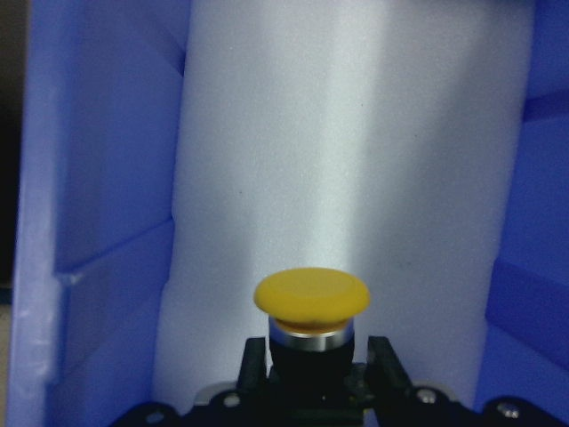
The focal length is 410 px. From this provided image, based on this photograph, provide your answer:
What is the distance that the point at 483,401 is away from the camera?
220 millimetres

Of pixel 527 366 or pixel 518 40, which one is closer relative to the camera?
pixel 527 366

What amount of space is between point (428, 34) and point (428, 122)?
0.045 metres

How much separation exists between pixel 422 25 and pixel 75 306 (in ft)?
0.660

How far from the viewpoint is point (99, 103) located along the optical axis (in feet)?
0.388

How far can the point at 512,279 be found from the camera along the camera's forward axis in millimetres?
206

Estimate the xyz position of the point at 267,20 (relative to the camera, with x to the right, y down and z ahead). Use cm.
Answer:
(-1.0, -9.7, 20.8)

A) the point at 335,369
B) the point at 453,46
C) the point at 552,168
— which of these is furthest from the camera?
the point at 453,46

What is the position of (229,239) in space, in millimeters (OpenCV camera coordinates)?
(-30, 14, 216)

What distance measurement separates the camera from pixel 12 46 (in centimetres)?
23.3

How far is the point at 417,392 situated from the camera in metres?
0.114

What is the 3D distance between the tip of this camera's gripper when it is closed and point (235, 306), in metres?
0.072

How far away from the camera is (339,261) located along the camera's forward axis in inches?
8.64

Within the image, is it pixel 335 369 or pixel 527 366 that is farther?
pixel 527 366

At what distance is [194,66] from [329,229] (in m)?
0.108

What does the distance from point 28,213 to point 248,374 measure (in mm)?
77

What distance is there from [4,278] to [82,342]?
16.3 centimetres

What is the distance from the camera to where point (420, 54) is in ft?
0.695

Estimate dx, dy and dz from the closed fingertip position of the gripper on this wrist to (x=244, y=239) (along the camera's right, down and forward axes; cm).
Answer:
(-3.4, -4.4, 5.7)

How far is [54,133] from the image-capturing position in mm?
102

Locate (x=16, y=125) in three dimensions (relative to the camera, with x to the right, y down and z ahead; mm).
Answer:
(-155, -50, 237)

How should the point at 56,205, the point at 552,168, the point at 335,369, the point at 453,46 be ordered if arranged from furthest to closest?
1. the point at 453,46
2. the point at 552,168
3. the point at 335,369
4. the point at 56,205

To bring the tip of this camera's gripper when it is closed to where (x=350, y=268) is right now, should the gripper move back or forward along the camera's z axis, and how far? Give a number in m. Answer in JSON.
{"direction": "forward", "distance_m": 0.060}

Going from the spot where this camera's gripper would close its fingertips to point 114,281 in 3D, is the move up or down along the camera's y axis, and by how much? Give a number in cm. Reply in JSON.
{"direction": "up", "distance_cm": 3.4}

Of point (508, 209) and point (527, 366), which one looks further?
point (508, 209)

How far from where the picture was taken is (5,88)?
9.24 inches

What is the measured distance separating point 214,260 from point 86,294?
0.098 m
